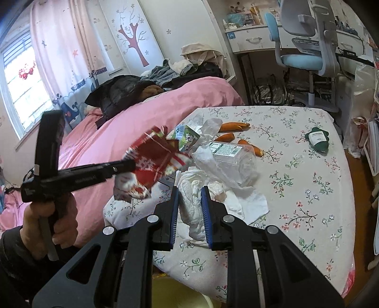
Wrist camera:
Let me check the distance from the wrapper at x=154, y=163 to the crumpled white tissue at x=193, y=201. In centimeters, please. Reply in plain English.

Somewhere around 12.9 centimeters.

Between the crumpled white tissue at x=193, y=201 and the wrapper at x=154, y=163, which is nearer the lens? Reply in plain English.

The crumpled white tissue is the nearer one.

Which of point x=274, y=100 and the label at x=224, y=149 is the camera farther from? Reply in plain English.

Point x=274, y=100 is deeper.

